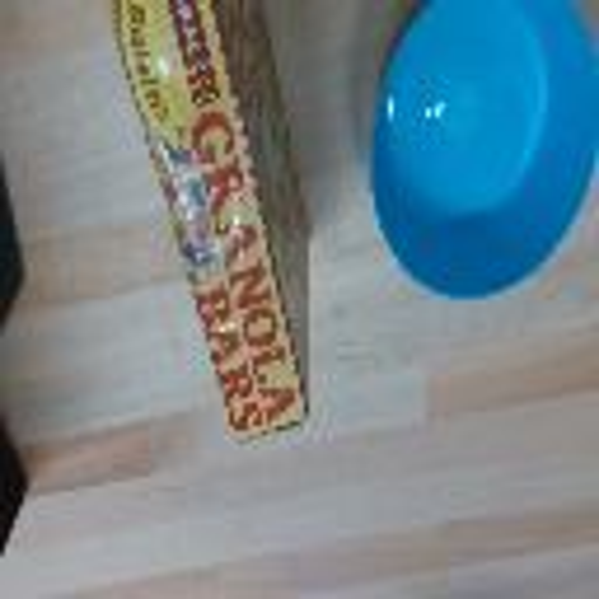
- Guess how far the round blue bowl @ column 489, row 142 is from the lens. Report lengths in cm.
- ~33.8 cm.
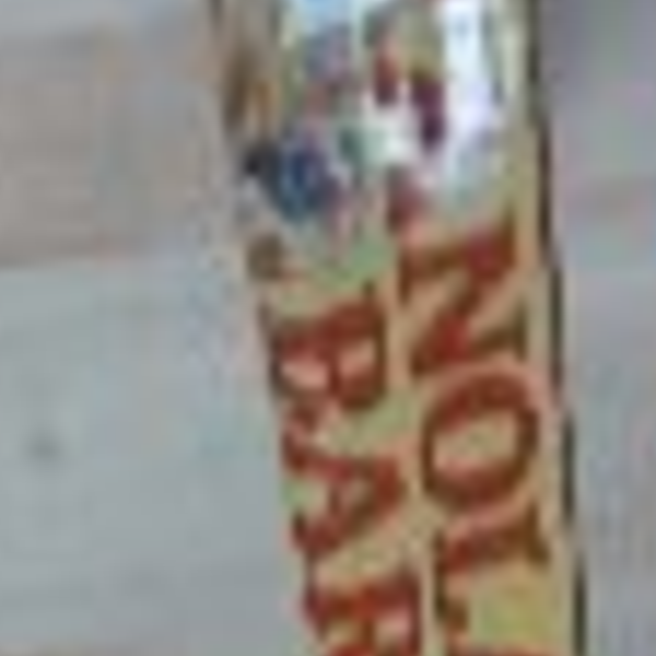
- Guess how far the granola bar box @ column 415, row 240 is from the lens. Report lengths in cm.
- ~16.6 cm.
